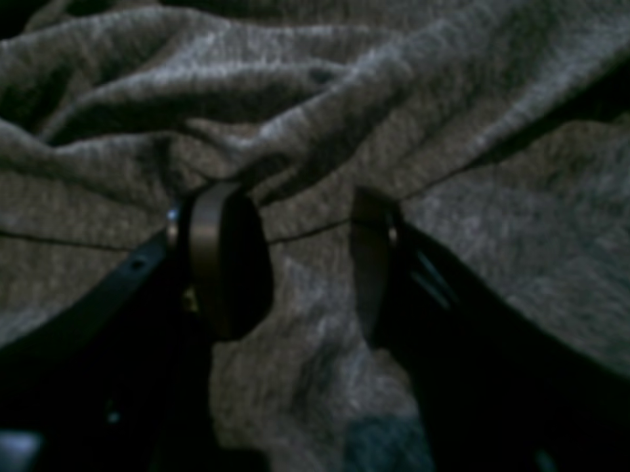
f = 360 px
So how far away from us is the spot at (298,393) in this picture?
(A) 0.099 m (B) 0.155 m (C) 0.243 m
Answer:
A
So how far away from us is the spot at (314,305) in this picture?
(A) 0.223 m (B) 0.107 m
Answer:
B
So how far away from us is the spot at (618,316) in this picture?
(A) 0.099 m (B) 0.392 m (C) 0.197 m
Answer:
A
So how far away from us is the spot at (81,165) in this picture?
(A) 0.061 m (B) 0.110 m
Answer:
B
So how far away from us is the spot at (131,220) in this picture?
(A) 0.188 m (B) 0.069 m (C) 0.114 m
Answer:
C
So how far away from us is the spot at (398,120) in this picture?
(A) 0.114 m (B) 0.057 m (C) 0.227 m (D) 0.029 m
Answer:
A
